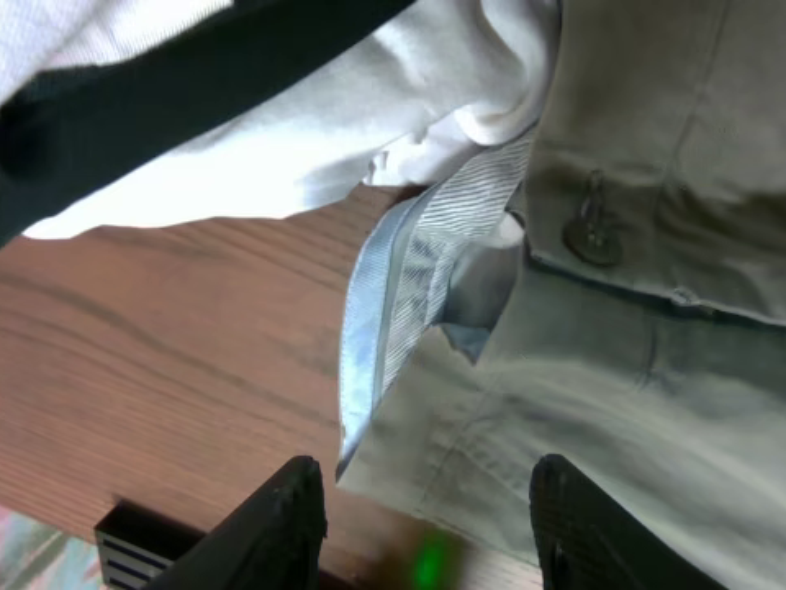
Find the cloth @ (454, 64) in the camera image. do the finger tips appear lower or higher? Lower.
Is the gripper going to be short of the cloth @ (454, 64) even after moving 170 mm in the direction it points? No.
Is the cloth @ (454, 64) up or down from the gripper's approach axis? Up.
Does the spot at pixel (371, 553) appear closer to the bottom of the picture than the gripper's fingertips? Yes.
